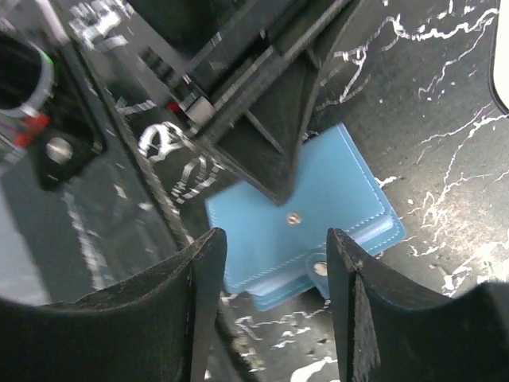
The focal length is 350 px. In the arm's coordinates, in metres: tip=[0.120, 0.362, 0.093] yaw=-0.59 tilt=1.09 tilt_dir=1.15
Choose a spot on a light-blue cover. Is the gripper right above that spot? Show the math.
Light-blue cover: pixel (337, 200)
Going straight down, the gripper lands at: (305, 241)
Error right in the picture: about 0.018 m
Error up in the picture: about 0.023 m
Picture right, in the arm's axes = (cos(yaw), sin(yaw)) = (cos(-0.59), sin(-0.59)) = (0.831, -0.556)
Picture up, in the arm's axes = (-sin(yaw), cos(yaw)) = (0.556, 0.831)
Move = error right * picture right + error up * picture up = 0.018 * (0.831, -0.556) + 0.023 * (0.556, 0.831) = (0.028, 0.009) m
New position = tip + move = (0.120, 0.362) + (0.028, 0.009) = (0.148, 0.371) m
Distance to move = sqrt(0.028^2 + 0.009^2) = 0.029 m
Lined up (within 0.02 m)? 0.029 >= 0.02, so no
